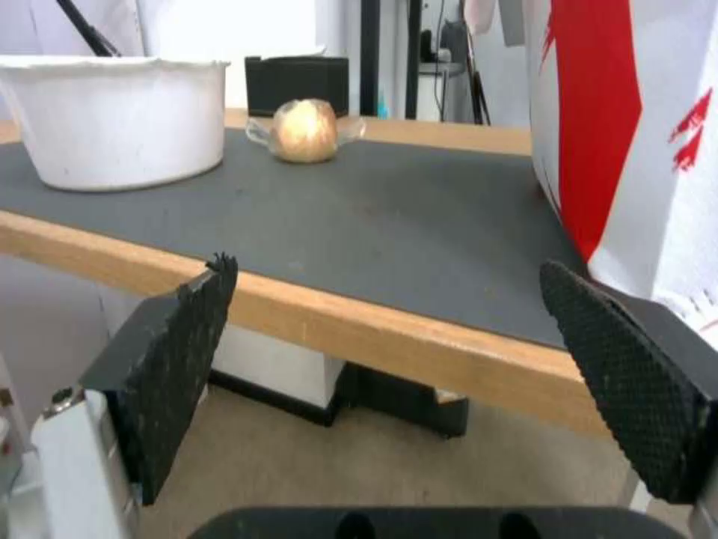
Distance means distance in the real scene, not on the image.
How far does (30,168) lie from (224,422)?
3.065ft

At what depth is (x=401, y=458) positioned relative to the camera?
3.621 feet

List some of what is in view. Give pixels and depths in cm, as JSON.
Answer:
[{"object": "knotted bag", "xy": [304, 131], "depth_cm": 47.7}, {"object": "takeout bag", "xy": [628, 143], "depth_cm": 17.2}]

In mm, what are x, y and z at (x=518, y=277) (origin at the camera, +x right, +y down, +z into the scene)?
(117, 5, 263)

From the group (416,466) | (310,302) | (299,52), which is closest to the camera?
(310,302)

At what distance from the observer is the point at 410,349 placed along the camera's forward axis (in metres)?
0.217

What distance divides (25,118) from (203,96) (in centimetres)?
17.0

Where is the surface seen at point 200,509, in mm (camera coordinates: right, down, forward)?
(-448, 517, 1033)

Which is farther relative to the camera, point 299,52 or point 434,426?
point 434,426

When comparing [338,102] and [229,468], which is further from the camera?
[229,468]

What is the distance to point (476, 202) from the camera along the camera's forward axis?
1.276 feet

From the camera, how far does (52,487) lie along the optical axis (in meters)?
0.060

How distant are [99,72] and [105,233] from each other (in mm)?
110

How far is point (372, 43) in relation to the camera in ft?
3.178

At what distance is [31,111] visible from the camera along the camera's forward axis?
359 mm

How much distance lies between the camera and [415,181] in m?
0.441

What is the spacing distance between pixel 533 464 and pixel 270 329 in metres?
1.097

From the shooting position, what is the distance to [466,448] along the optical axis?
112.4 cm
